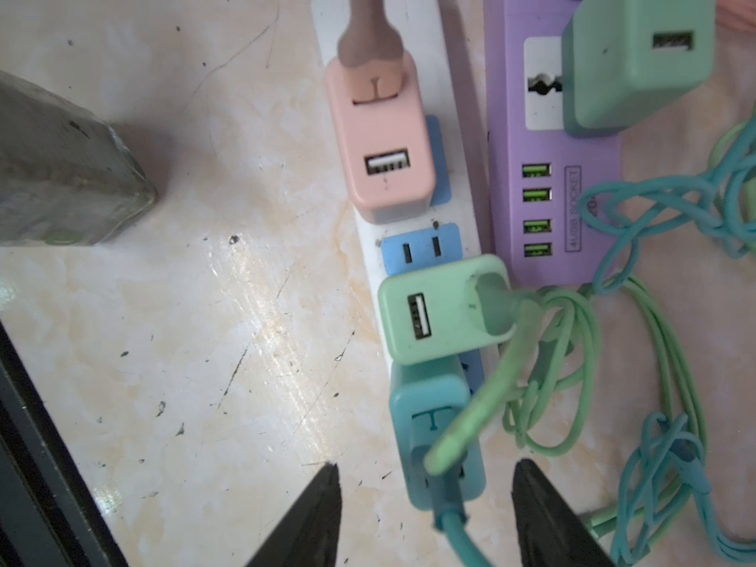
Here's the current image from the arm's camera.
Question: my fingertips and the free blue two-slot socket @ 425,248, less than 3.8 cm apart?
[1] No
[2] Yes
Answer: [1] No

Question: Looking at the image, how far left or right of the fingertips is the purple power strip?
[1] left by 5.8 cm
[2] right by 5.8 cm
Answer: [2] right by 5.8 cm

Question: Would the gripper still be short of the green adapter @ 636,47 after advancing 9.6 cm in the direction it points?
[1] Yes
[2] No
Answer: [2] No

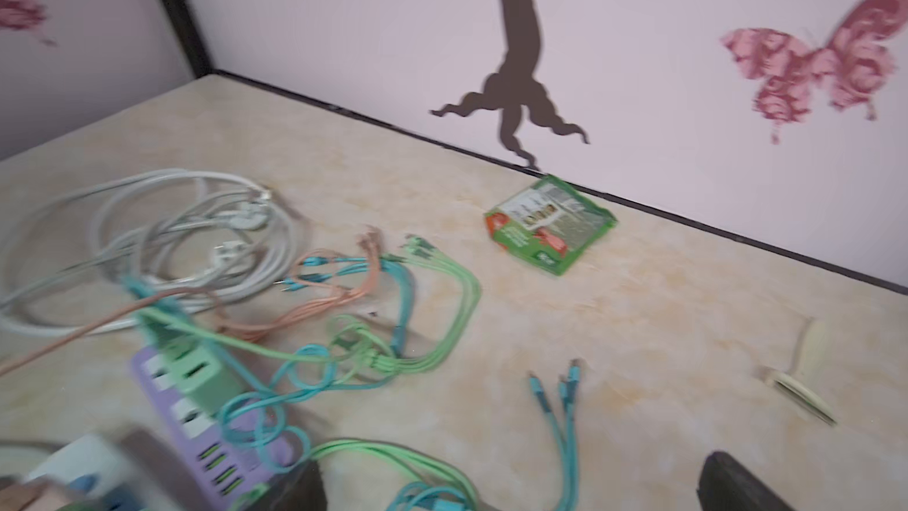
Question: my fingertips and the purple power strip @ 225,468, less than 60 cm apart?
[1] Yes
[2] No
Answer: [1] Yes

